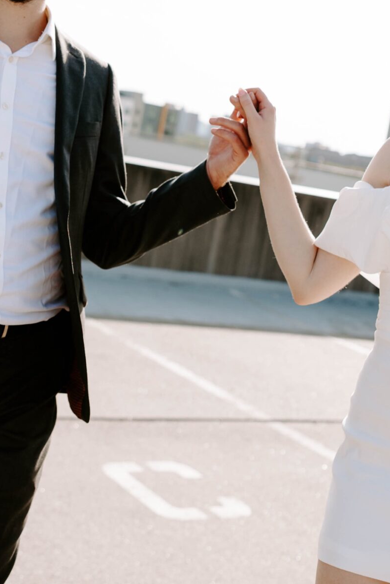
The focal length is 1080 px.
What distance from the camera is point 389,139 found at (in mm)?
2687

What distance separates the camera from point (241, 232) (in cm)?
1280

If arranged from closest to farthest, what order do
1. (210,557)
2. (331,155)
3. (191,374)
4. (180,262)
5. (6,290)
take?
(6,290), (210,557), (191,374), (180,262), (331,155)

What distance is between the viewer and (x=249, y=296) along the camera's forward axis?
12012 mm

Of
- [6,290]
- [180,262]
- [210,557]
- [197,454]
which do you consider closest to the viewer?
[6,290]

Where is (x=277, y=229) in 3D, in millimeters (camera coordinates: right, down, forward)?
(209, -160, 2726)

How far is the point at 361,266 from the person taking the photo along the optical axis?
100 inches

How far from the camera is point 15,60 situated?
8.70ft

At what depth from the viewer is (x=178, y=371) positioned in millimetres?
7906

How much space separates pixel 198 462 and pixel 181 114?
16313mm

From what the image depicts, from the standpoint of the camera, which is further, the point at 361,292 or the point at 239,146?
the point at 361,292

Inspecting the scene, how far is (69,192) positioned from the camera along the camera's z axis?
8.78 ft

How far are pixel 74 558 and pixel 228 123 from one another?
223 cm

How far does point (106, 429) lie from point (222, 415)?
38.5 inches

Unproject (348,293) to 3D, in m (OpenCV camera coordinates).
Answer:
(1.99, 0.02, 14.00)

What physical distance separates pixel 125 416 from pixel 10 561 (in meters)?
3.88

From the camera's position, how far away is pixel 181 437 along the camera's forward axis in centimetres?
627

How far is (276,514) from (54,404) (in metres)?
2.75

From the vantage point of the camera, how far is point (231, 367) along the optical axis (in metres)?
8.39

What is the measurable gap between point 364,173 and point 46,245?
809 millimetres

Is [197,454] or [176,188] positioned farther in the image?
[197,454]

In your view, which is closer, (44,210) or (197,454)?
(44,210)

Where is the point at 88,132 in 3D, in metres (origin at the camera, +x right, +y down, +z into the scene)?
(-0.27, -0.41, 2.76)
